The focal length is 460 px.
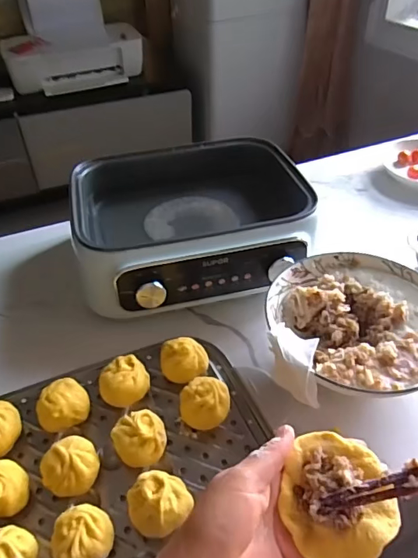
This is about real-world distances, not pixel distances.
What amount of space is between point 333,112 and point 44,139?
94.0 centimetres

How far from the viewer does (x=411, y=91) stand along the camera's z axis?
1.298 meters

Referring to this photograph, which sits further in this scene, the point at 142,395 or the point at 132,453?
the point at 142,395

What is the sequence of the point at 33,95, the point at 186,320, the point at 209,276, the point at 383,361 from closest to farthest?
the point at 383,361 → the point at 209,276 → the point at 186,320 → the point at 33,95

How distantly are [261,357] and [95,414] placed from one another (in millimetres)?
204

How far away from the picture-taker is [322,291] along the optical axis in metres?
0.514

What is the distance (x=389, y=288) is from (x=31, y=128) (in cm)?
123.8

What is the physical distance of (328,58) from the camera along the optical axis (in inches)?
57.25

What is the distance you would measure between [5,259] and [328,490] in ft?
1.948

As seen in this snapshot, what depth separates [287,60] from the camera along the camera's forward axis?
1506mm

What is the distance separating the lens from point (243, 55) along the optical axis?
1.450m

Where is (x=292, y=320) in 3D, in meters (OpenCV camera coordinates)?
(0.097, 0.048, 0.531)

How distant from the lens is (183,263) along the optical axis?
1.769 ft

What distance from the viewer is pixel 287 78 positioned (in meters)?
1.532

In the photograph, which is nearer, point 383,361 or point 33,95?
point 383,361

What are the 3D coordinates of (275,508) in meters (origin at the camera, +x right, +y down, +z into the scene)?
(0.046, 0.160, 0.316)

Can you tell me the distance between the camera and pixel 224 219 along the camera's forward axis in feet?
2.205

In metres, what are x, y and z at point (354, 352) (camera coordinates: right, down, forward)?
(0.149, 0.075, 0.468)

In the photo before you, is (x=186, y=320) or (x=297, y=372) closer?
(x=297, y=372)

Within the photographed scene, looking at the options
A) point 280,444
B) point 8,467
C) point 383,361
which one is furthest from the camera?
point 383,361

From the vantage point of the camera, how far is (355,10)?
4.529 ft

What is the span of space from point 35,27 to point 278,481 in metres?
1.636

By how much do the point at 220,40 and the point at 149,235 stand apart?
3.319 feet
